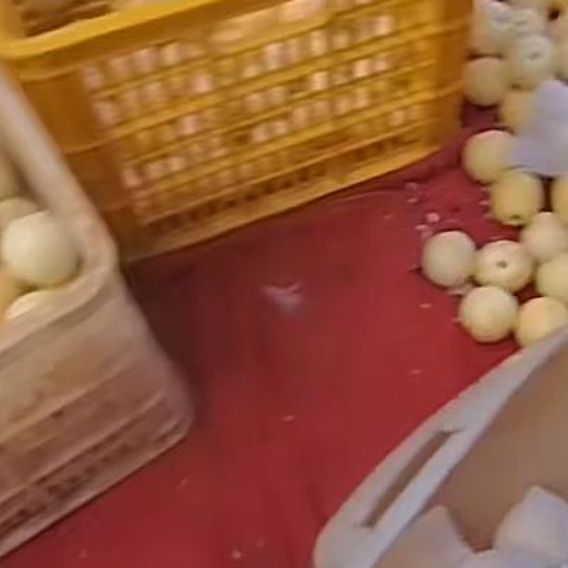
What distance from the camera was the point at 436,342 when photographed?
0.910 m

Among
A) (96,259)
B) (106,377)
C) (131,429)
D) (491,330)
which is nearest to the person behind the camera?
(96,259)

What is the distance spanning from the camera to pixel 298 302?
3.081ft

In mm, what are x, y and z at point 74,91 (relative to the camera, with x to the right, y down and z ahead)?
(-160, -148, 760)

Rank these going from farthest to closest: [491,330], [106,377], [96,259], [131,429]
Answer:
[491,330] → [131,429] → [106,377] → [96,259]

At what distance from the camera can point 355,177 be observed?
0.999 meters

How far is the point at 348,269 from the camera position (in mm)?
958

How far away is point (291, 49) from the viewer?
0.810m

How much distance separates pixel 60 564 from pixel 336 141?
1.614ft

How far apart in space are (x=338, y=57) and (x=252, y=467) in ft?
1.270

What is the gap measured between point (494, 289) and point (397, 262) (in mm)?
108

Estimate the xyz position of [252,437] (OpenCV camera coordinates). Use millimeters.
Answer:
(-30, 149, 886)

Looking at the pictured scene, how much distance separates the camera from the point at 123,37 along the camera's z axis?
2.403ft

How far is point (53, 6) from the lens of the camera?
3.882 feet

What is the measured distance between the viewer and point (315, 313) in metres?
0.934

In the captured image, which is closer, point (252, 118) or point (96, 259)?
point (96, 259)

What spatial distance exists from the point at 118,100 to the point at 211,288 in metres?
0.224

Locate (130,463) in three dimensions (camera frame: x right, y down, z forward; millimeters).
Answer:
(-145, 172, 891)

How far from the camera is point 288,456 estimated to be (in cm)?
86.9

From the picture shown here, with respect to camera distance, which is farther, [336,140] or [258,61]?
[336,140]

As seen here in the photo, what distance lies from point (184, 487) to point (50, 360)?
0.833 ft

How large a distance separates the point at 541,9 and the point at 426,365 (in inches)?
18.00

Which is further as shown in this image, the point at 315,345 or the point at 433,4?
the point at 315,345
